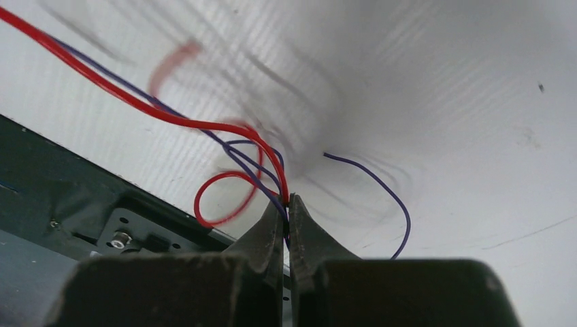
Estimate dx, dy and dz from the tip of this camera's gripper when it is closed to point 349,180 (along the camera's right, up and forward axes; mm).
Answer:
(37, 9, 13)

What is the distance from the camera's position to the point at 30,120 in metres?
0.164

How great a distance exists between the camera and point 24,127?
16.9 centimetres

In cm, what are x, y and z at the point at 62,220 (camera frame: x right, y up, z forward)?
(-14.9, -3.7, 19.4)

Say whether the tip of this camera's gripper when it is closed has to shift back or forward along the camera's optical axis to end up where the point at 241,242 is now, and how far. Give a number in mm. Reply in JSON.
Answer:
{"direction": "back", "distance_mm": 62}

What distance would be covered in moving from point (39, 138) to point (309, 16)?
6.82 inches

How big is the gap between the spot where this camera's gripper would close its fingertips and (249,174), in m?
0.028

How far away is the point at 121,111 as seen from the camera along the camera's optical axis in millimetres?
152

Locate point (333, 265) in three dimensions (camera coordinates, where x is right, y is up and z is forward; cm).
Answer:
(0.5, -1.1, 3.1)

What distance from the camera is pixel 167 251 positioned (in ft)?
0.712

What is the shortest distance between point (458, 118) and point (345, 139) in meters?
0.051

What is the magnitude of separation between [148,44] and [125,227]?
138 mm

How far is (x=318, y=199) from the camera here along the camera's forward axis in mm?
175

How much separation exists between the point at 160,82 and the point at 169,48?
18 millimetres

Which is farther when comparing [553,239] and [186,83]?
[553,239]

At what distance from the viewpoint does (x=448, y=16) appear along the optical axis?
10.7 cm

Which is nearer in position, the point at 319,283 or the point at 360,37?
the point at 319,283

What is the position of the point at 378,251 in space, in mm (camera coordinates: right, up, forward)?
(64, -60, 200)

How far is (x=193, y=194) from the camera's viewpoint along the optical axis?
0.186 metres

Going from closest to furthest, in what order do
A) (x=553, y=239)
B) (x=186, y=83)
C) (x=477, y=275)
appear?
(x=477, y=275) < (x=186, y=83) < (x=553, y=239)

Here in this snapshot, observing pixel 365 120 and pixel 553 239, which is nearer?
pixel 365 120

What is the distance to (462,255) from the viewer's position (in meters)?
0.191

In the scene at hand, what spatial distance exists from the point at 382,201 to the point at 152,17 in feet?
0.482

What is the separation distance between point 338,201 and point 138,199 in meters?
0.133

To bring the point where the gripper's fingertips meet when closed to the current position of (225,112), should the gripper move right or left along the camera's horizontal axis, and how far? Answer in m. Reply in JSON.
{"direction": "left", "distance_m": 0.029}

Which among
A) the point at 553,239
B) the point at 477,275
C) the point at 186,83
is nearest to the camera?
the point at 477,275

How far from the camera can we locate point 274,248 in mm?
81
